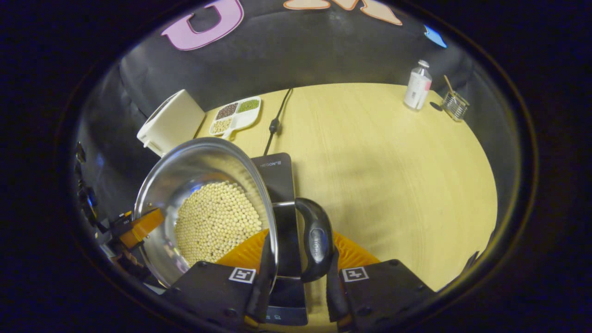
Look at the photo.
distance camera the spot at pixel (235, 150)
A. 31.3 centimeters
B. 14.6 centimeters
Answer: B
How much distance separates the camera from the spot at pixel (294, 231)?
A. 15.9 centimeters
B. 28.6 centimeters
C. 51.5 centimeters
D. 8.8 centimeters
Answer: A
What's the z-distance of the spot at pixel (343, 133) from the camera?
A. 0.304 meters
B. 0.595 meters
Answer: A
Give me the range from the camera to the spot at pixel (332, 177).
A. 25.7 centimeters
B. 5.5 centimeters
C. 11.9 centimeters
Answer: A
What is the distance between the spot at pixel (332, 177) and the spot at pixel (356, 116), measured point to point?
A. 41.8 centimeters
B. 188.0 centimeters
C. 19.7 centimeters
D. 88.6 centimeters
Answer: C
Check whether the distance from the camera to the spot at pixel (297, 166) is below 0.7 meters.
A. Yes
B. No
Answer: A
